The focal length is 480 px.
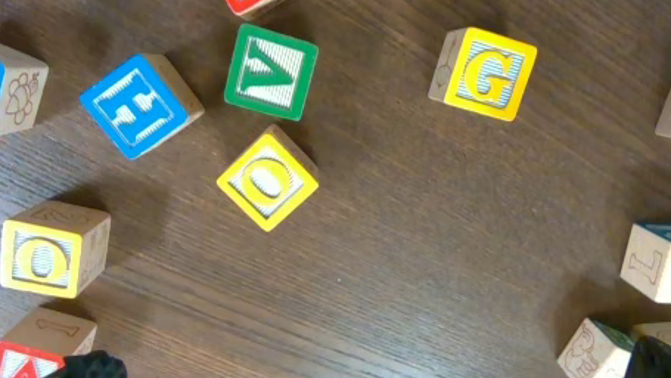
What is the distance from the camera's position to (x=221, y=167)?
0.225 m

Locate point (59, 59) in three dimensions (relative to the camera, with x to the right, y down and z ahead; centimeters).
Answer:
(-11.7, -5.5, 21.1)

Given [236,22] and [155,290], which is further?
[155,290]

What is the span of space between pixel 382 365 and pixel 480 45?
16.8 centimetres

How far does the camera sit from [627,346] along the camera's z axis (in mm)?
228

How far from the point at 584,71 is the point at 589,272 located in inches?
4.07

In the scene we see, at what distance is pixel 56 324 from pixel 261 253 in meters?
0.102

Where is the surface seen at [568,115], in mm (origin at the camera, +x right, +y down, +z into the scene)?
(111, -35, 223)

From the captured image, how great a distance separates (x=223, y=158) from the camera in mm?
224

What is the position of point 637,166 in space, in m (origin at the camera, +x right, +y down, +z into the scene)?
(0.151, -0.011, 0.230)

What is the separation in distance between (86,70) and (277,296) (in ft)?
0.440

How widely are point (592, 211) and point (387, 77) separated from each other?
0.125 m

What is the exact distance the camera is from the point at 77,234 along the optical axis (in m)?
0.200

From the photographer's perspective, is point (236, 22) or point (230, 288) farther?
point (230, 288)

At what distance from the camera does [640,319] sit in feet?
0.825

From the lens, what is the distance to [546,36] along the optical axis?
0.214 meters

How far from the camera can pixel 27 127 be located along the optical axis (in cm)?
21.3

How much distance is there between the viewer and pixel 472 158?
22.7cm

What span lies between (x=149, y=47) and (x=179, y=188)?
2.46 inches

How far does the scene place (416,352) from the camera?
0.828ft
